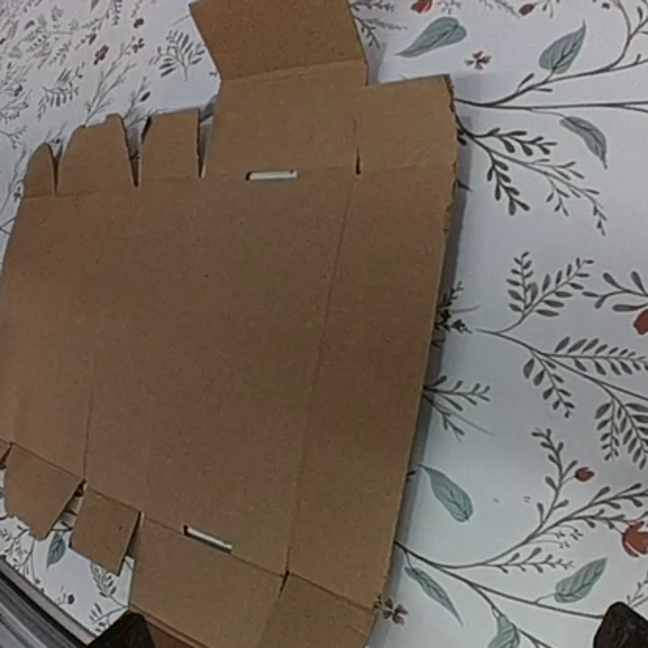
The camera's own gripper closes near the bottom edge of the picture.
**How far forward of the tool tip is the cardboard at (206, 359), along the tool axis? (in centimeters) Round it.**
around 16 centimeters

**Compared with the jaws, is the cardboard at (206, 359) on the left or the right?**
left

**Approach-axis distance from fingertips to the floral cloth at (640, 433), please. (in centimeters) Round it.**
around 9 centimeters

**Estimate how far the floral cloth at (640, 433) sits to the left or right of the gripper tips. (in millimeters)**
right: 97 millimeters

